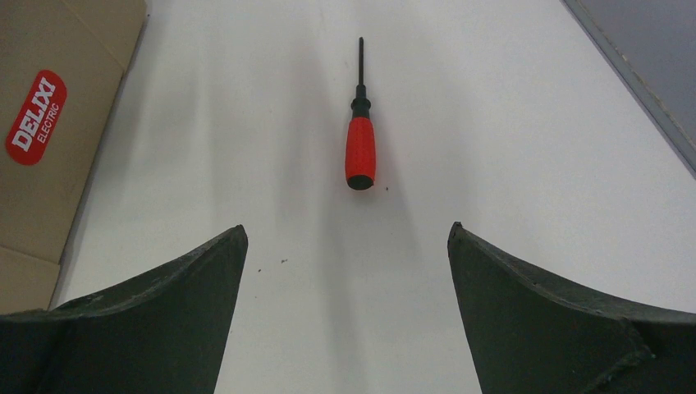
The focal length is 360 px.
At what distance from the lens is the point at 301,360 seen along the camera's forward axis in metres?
0.217

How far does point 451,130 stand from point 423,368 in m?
0.172

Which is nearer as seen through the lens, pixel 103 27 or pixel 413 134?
pixel 413 134

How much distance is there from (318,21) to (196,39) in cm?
13.2

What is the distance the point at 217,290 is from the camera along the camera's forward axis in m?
0.118

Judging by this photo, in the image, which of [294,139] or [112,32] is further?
[112,32]

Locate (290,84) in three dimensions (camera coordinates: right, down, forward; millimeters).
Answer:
(-56, -102, 323)

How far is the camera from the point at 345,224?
25.3cm

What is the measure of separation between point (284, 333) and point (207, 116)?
0.206m

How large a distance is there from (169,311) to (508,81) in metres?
0.297

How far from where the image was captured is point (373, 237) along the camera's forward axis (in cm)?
24.6

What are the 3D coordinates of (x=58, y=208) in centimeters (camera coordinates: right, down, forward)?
(-22.5, 0.9, 26.9)

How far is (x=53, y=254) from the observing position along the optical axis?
0.859 ft

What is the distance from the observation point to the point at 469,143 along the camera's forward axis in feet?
0.886

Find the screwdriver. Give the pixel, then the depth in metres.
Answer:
(359, 144), 0.255 metres

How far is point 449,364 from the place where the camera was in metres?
0.205

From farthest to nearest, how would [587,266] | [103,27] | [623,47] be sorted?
[103,27]
[623,47]
[587,266]

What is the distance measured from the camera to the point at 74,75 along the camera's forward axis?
0.931 ft
